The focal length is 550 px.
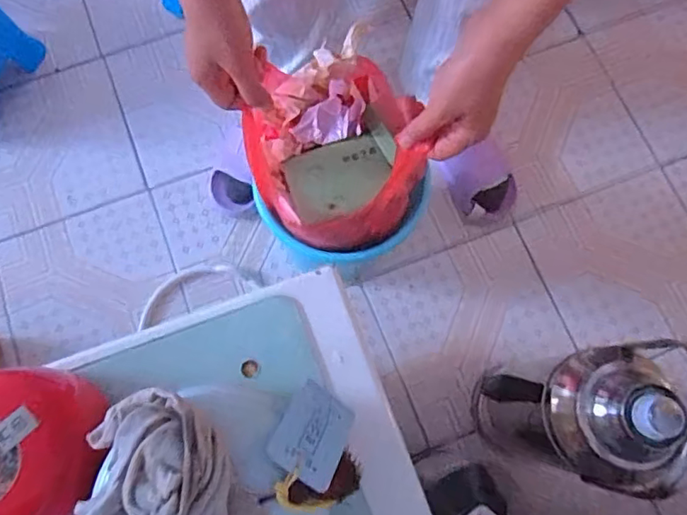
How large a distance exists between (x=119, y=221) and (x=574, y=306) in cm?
80.8

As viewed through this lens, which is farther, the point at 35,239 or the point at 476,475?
the point at 35,239

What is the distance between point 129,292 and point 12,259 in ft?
0.717

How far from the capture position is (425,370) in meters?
0.925

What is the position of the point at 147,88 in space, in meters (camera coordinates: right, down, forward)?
(-0.376, -0.324, 1.029)

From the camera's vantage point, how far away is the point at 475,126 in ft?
1.585

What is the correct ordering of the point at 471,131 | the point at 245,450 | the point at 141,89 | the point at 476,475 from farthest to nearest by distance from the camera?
the point at 141,89
the point at 476,475
the point at 471,131
the point at 245,450

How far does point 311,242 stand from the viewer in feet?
2.306

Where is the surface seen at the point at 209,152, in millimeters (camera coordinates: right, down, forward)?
(-247, -193, 995)

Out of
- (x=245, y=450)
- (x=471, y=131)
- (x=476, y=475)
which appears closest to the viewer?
(x=245, y=450)

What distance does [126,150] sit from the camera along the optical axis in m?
0.991

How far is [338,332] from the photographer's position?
513 millimetres

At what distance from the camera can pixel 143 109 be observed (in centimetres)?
101.6

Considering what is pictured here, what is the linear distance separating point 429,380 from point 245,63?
0.625 m

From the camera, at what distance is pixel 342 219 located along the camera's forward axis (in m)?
0.613

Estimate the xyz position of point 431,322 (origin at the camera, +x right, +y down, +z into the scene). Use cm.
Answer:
(14.9, 11.2, 94.8)

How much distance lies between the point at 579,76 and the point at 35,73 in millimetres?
1034

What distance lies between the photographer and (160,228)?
0.957m

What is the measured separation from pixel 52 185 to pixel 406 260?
25.74 inches

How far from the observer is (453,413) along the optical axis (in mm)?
899

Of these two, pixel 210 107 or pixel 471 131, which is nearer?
pixel 471 131

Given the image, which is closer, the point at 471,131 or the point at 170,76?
the point at 471,131

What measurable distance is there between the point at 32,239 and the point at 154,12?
501 mm
